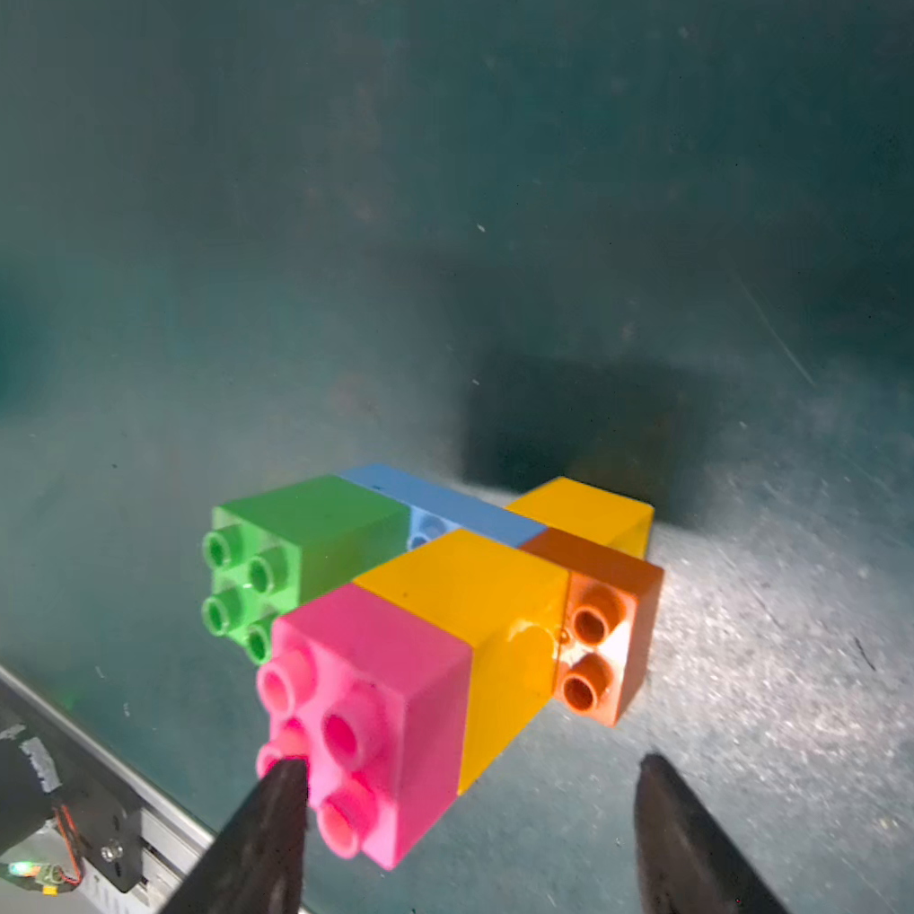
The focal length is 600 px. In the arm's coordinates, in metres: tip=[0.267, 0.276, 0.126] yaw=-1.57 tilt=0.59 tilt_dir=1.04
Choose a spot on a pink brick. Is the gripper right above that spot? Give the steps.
Pink brick: pixel (371, 716)
Going straight down, the gripper lands at: (552, 673)
Error right in the image ≈ -0.015 m
Error up in the image ≈ 0.010 m (measured parallel to the ground, though from here the point appears below the landing spot)
Image right, in the arm's axes = (cos(yaw), sin(yaw)) = (cos(-1.57), sin(-1.57)) = (0.001, -1.000)
Image up, in the arm's axes = (-sin(yaw), cos(yaw)) = (1.000, 0.001)
Move = error right × image right + error up × image up = -0.015 × (0.001, -1.000) + 0.010 × (1.000, 0.001) = (0.010, 0.015) m
New position = tip + move = (0.267, 0.276) + (0.010, 0.015) = (0.277, 0.291) m
Distance to move = √(0.010² + 0.015²) = 0.018 m
Lined up (within 0.02 m)? 0.018 < 0.02, so yes
